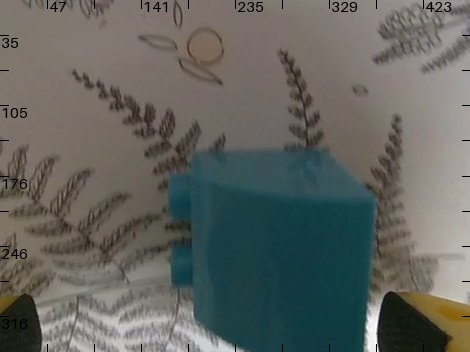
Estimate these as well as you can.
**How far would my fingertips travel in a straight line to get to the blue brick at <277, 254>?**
approximately 0.030 m

